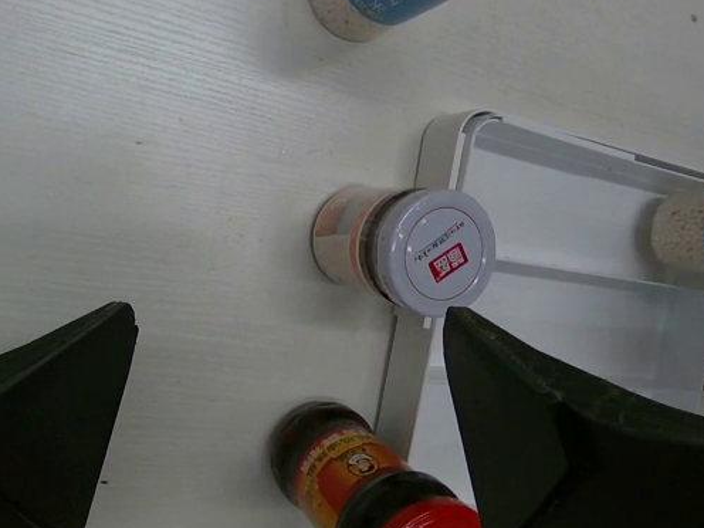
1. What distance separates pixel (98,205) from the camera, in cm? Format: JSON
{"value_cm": 28}
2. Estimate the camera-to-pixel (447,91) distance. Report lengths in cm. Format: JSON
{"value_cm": 37}
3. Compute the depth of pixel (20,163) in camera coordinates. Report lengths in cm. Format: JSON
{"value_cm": 26}
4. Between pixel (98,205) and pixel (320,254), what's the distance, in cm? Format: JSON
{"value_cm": 12}
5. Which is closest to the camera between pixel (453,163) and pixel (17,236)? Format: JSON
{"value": "pixel (17,236)"}
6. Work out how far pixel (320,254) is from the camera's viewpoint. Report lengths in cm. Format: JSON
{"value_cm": 33}
